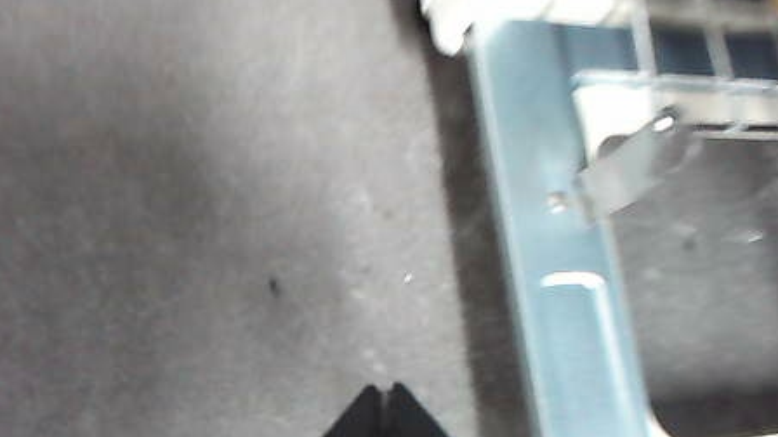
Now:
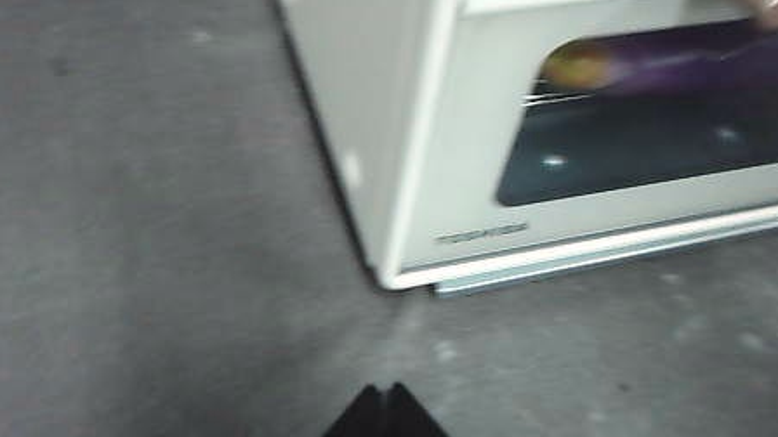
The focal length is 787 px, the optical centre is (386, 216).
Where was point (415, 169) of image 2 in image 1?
out of view
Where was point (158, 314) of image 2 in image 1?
[98, 3]
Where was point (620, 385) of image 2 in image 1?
[685, 244]
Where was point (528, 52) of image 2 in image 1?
out of view
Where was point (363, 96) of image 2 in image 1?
out of view
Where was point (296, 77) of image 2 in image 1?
out of view
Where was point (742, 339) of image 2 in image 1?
out of view
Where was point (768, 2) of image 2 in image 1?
out of view
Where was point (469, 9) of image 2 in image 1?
out of view
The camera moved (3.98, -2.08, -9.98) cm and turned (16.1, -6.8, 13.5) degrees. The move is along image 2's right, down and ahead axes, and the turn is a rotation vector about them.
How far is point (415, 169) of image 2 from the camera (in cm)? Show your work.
Match in image 1: out of view, so can't triangulate
Depth: about 27.6 cm
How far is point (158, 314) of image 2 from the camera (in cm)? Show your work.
Match in image 1: (98, 3)
Lens distortion: small
Without the rotation = (98, 3) rotated by (-16.1, 6.8, -13.5) degrees = (191, 288)
Parallax in x = 191 - 158 = 33 px
Pixels from centre = 191 - 386 = -195 px
Depth = (focal length * move right - pixels from centre * move ahead) / parallax = (787 * 3.98 - (-195) * (-9.98)) / 33 = (3132.26 - 1946.1) / 33 = 1186.16 / 33 = 35.9 cm
